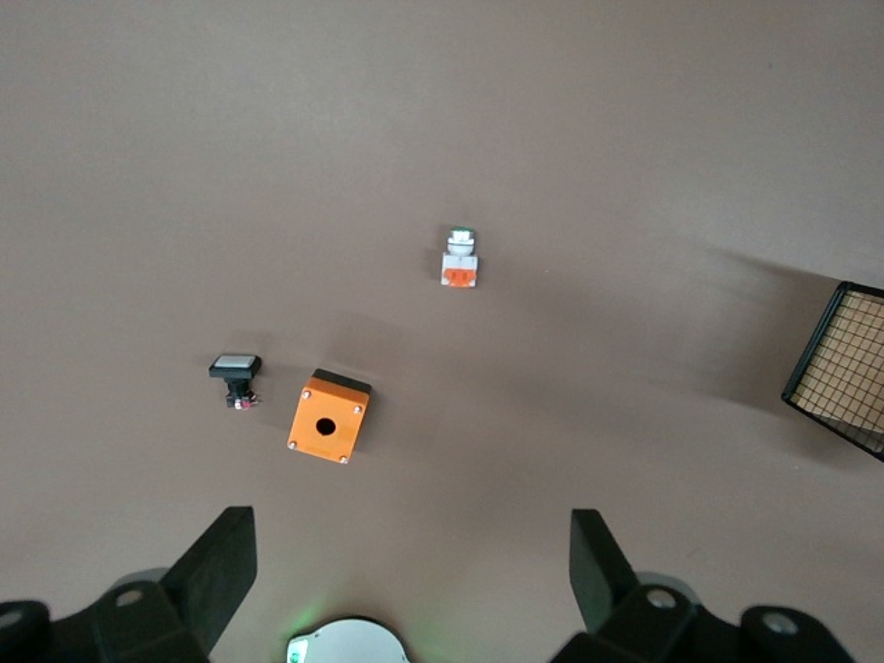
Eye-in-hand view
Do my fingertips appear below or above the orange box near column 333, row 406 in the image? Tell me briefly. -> The fingertips appear below the orange box near column 333, row 406 in the image.
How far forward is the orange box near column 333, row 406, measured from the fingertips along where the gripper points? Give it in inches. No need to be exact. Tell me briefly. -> It's 17 inches.
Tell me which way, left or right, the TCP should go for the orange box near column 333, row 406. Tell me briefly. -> Left, I think.
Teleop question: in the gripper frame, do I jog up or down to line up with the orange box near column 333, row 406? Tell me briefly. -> You'd move down.
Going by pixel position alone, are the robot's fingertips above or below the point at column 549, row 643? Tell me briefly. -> In the photo, the robot's fingertips are above the point at column 549, row 643.
